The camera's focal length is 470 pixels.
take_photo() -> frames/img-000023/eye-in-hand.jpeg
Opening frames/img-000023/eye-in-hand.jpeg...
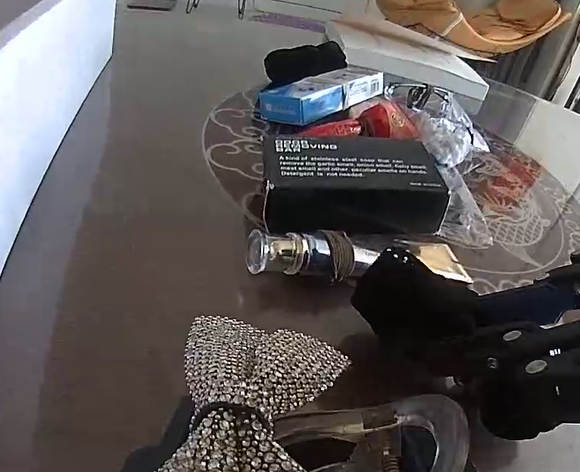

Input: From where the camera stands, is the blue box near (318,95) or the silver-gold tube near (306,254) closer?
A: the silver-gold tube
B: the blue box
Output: A
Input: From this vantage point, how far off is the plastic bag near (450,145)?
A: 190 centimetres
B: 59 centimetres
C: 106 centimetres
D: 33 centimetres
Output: D
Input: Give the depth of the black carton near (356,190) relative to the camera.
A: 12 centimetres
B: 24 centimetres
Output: B
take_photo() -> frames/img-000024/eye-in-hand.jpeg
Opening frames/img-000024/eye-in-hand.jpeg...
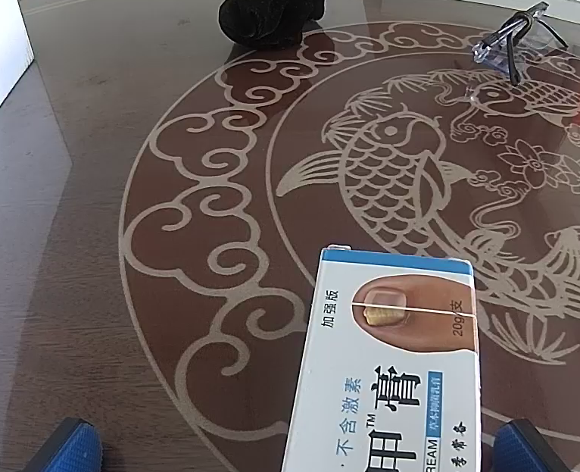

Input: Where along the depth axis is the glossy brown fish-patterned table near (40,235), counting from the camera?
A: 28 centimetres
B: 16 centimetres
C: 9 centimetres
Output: B
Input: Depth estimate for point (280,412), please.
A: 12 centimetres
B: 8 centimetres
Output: A
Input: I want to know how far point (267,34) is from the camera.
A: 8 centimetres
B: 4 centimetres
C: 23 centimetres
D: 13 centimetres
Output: C
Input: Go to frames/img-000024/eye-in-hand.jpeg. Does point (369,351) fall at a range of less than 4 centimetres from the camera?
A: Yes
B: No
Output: B
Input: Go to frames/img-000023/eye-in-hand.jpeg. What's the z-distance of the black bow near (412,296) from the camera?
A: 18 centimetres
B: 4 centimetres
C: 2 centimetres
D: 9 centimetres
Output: A
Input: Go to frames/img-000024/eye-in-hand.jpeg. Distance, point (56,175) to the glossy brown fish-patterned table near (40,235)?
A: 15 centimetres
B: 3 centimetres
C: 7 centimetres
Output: B
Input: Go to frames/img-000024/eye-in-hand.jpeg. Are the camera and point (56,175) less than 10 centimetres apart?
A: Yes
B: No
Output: B
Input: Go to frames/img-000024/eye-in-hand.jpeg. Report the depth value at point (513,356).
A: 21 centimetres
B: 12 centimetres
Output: B
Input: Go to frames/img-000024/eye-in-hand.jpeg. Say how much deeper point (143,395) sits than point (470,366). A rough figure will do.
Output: 2 centimetres.
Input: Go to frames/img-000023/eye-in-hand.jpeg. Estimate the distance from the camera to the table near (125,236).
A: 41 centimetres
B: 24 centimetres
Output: B
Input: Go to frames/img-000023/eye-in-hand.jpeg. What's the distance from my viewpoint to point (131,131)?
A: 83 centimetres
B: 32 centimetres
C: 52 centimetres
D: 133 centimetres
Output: B
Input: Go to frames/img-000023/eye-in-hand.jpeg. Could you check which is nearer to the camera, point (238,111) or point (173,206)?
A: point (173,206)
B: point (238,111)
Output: A
